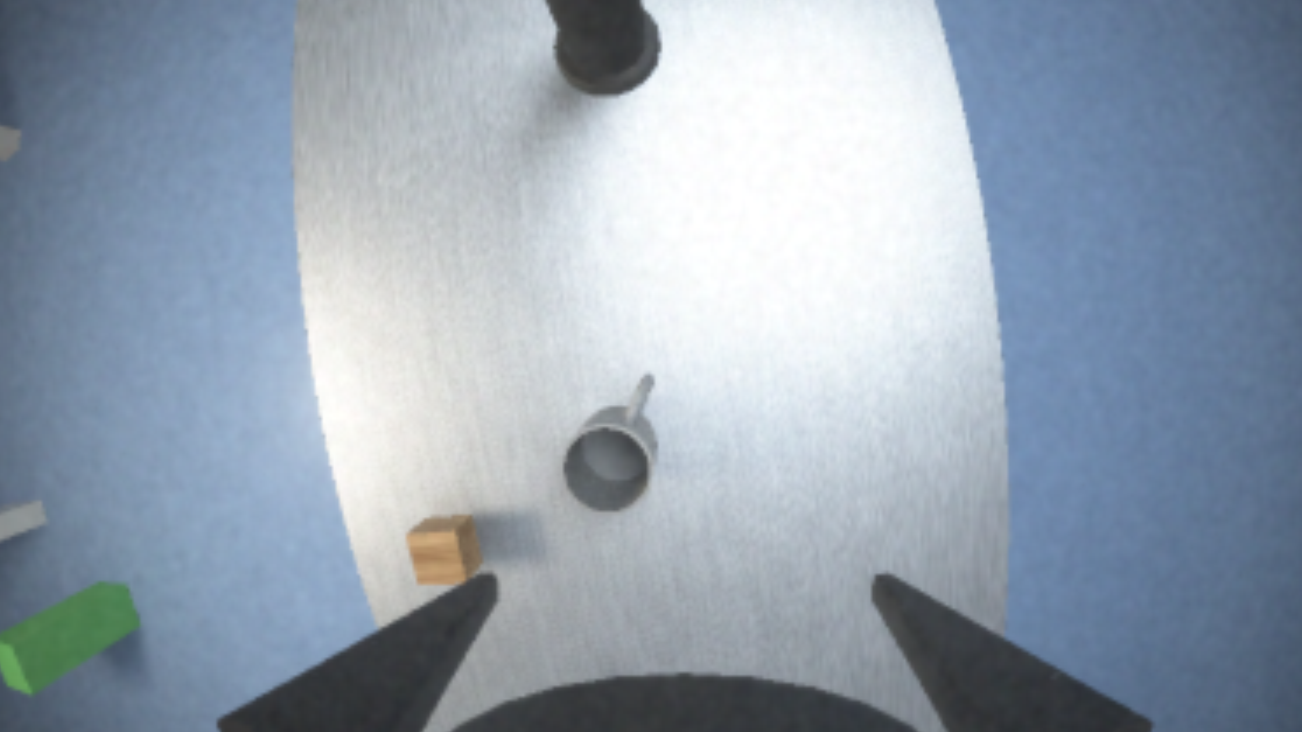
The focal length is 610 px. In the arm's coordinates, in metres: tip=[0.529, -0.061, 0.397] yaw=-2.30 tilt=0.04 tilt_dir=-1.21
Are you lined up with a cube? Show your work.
Cube: pixel (446, 551)
Going straight down, the gripper lands at: (676, 388)
Gap right in the image ≈ -0.189 m
Gap up in the image ≈ -0.130 m
Image right, in the arm's axes = (cos(yaw), sin(yaw)) = (cos(-2.30), sin(-2.30)) = (-0.666, -0.746)
Image up, in the arm's axes = (-sin(yaw), cos(yaw)) = (0.746, -0.666)
Move = gap right × image right + gap up × image up = -0.189 × (-0.666, -0.746) + (-0.130) × (0.746, -0.666) = (0.029, 0.228) m
New position = tip + move = (0.529, -0.061) + (0.029, 0.228) = (0.558, 0.167) m
Length of the move = √(0.029² + 0.228²) = 0.230 m
Lined up (within 0.02 m)? 0.230 ≥ 0.02, so no
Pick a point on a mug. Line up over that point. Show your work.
Mug: pixel (610, 457)
Going straight down, the gripper lands at: (676, 388)
Gap right in the image ≈ -0.054 m
Gap up in the image ≈ -0.056 m
Image right, in the arm's axes = (cos(yaw), sin(yaw)) = (cos(-2.30), sin(-2.30)) = (-0.666, -0.746)
Image up, in the arm's axes = (-sin(yaw), cos(yaw)) = (0.746, -0.666)
Move = gap right × image right + gap up × image up = -0.054 × (-0.666, -0.746) + (-0.056) × (0.746, -0.666) = (-0.006, 0.078) m
New position = tip + move = (0.529, -0.061) + (-0.006, 0.078) = (0.523, 0.017) m
Length of the move = √((-0.006)² + 0.078²) = 0.078 m
Already lined up (within 0.02 m)? 0.078 ≥ 0.02, so no
